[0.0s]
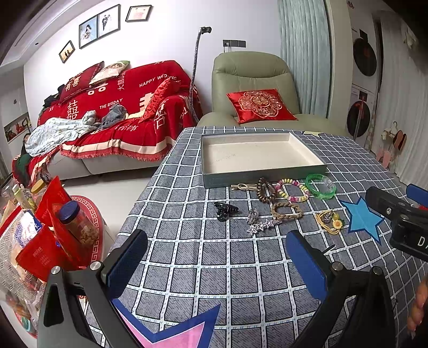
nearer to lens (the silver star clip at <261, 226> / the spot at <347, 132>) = silver star clip at <261, 226>
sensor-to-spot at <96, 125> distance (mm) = 1224
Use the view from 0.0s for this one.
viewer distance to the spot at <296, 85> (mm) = 1253
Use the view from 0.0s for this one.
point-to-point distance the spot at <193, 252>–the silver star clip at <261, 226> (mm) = 111
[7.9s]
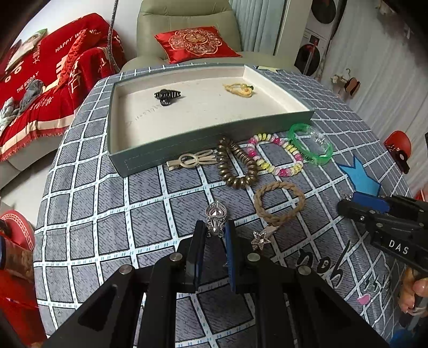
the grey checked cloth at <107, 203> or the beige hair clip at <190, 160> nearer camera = grey checked cloth
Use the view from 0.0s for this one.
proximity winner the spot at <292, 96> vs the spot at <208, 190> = spot at <208, 190>
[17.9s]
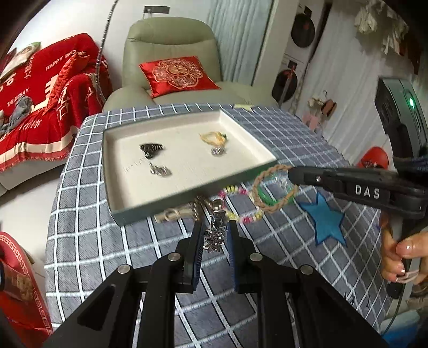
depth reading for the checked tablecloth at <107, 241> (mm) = 168
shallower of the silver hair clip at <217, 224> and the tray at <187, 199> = silver hair clip
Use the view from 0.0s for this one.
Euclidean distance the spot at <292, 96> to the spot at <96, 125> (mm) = 1872
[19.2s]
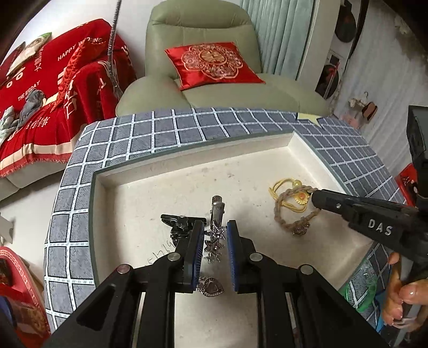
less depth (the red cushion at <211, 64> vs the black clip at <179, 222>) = black clip
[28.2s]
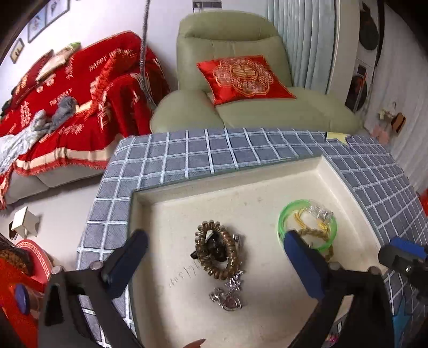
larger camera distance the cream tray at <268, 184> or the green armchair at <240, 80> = green armchair
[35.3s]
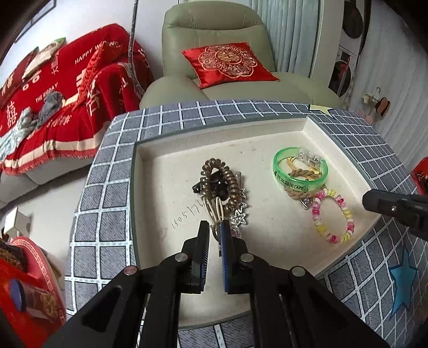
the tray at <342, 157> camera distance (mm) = 197
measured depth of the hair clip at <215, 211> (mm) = 156
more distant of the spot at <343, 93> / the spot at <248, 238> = spot at <343, 93>
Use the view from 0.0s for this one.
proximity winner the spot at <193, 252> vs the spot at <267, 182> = spot at <193, 252>
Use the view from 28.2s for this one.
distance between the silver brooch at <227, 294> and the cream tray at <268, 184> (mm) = 155
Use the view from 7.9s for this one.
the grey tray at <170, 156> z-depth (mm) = 163
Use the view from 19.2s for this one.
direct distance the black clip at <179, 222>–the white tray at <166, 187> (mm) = 57
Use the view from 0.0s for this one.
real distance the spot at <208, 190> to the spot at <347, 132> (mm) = 2016
